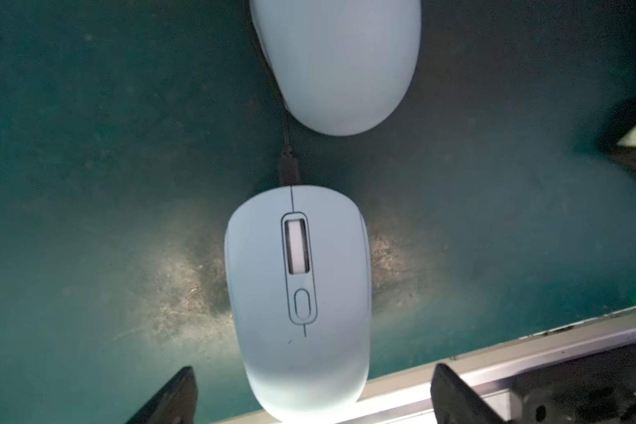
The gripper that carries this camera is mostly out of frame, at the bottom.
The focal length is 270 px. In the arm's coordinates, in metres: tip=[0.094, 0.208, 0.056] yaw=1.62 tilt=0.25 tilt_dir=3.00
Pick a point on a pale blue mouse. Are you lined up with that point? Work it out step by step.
Pale blue mouse: at (297, 297)
Going straight down, the gripper lands at: (320, 372)
Gap right in the picture ≈ -0.009 m
Gap up in the picture ≈ 0.026 m
Picture right, in the arm's axes = (cos(yaw), sin(yaw)) = (cos(1.62), sin(1.62)) = (-0.049, 0.999)
Picture up, in the arm's axes = (-sin(yaw), cos(yaw)) = (-0.999, -0.049)
Move = gap right * picture right + gap up * picture up = -0.009 * (-0.049, 0.999) + 0.026 * (-0.999, -0.049) = (-0.026, -0.010) m
Goal = tip + move = (0.094, 0.208) + (-0.026, -0.010) = (0.068, 0.198) m
Distance to move = sqrt((-0.026)^2 + (-0.010)^2) = 0.028 m
Lined up (within 0.02 m)? 0.028 >= 0.02, so no
